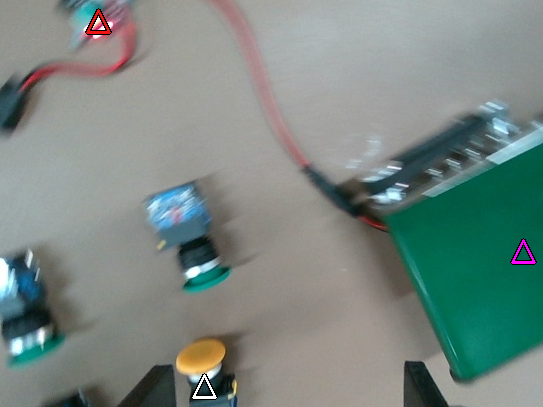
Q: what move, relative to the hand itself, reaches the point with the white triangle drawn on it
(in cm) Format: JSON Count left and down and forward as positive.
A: {"left_cm": 7.9, "down_cm": 7.9, "forward_cm": 13.8}
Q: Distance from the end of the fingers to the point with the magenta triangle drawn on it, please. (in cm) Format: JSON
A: {"value_cm": 19.6}
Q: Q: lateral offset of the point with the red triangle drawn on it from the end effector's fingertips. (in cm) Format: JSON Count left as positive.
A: {"left_cm": 13.5}
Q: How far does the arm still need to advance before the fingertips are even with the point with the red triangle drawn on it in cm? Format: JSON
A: {"value_cm": 10.9}
